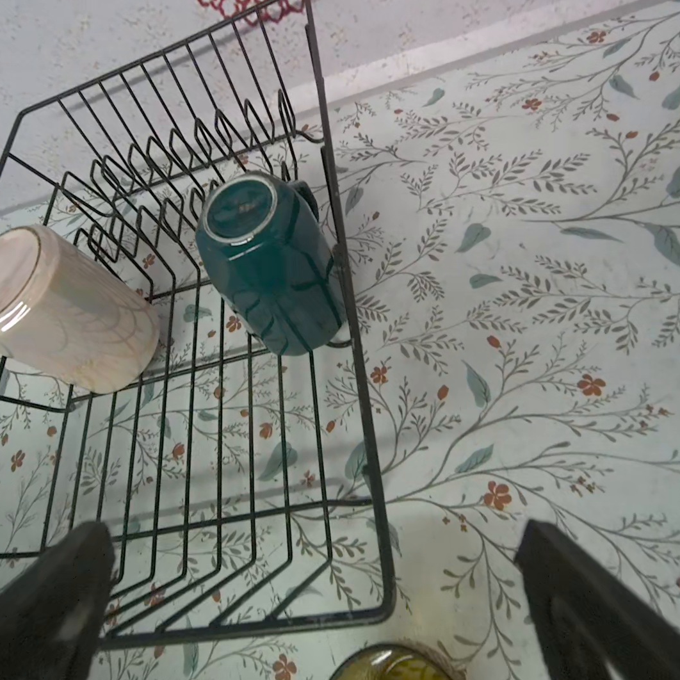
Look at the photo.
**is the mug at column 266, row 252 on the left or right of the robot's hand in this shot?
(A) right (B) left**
B

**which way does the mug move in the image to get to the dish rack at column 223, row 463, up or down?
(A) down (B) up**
A

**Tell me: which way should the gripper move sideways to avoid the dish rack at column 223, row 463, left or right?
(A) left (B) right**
B

